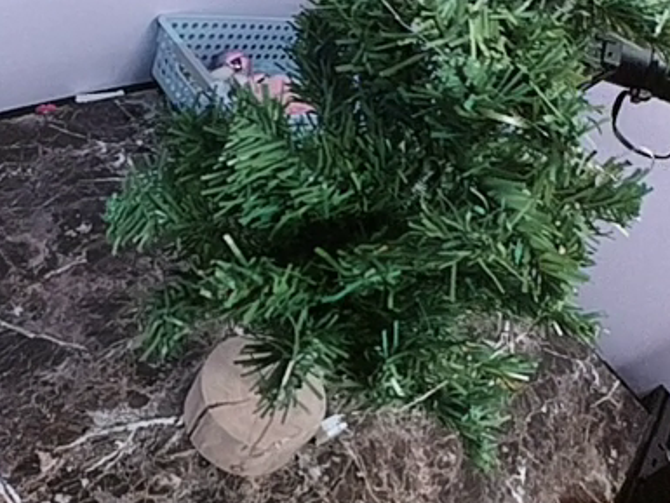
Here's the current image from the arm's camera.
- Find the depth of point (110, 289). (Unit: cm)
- Around 47 cm
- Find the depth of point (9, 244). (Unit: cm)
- Around 45 cm
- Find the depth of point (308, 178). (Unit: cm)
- Around 24 cm
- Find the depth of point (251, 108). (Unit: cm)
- Around 22 cm
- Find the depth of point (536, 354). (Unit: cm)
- Around 65 cm
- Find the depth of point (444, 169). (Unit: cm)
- Around 23 cm
